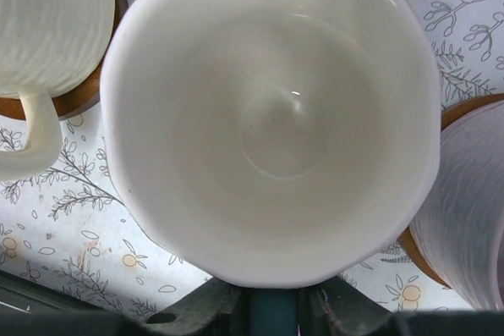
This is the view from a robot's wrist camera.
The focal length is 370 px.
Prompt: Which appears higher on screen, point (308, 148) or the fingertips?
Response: point (308, 148)

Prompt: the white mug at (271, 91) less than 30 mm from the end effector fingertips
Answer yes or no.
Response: no

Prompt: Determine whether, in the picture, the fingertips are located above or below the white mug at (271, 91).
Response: below

